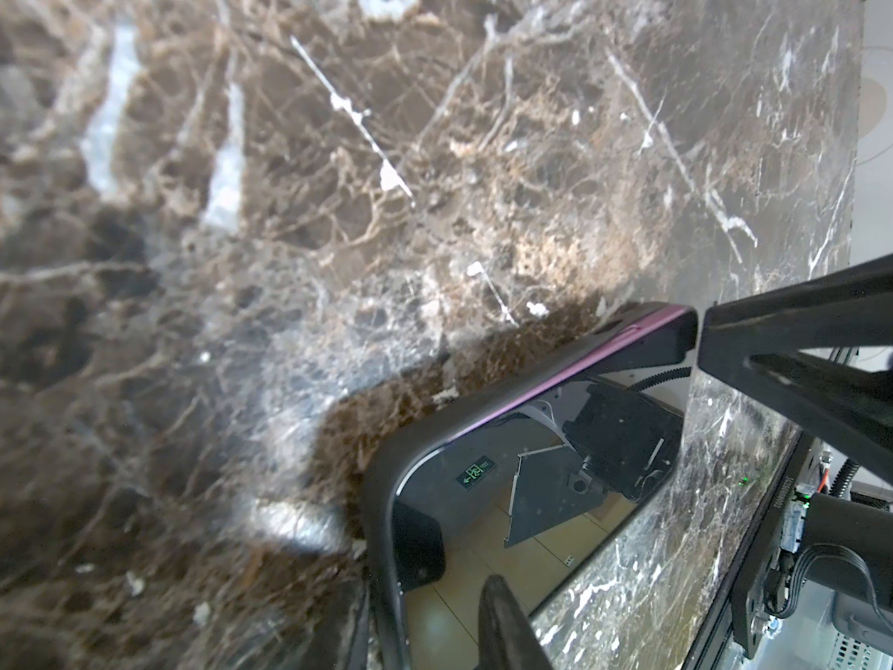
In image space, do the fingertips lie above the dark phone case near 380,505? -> No.
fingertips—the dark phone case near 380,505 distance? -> Around 26 mm to the dark phone case near 380,505.
